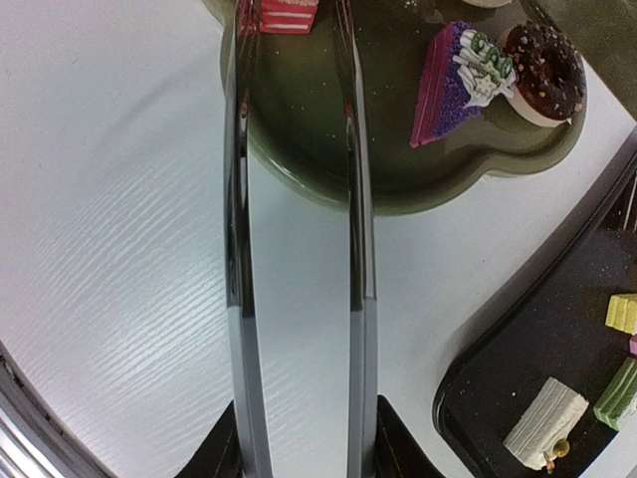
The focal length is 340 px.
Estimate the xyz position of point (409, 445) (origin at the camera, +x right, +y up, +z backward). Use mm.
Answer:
(23, -48, -67)

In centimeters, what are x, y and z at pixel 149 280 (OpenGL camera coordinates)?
(-8.6, -2.2, -16.8)

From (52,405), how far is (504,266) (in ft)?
1.025

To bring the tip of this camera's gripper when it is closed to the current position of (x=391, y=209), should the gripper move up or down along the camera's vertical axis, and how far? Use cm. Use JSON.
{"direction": "up", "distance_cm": 6.7}

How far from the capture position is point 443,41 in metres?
0.154

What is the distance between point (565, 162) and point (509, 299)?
109mm

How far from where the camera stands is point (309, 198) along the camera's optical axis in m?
0.167

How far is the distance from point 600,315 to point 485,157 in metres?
0.188

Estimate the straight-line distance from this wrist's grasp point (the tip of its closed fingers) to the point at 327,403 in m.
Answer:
0.104

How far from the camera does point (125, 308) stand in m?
0.167

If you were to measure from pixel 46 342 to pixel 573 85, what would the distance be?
0.365 meters

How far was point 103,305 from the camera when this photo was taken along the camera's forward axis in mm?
165

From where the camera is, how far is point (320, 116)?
0.167 metres

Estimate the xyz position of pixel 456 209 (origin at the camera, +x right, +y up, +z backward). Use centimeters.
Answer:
(8.4, 1.8, -18.6)

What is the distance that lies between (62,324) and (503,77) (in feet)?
0.919

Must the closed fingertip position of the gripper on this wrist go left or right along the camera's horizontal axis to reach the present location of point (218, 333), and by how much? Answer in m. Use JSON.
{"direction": "left", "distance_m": 0.049}

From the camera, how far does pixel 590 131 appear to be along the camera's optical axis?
19.8 cm

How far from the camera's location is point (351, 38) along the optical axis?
0.547 ft

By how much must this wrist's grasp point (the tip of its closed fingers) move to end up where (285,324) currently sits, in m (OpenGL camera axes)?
(-0.013, 0.007, -0.086)

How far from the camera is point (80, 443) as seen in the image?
0.169 metres

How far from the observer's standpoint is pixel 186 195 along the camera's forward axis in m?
0.167

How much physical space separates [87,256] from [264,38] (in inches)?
5.95

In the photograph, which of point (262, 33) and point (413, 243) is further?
point (413, 243)
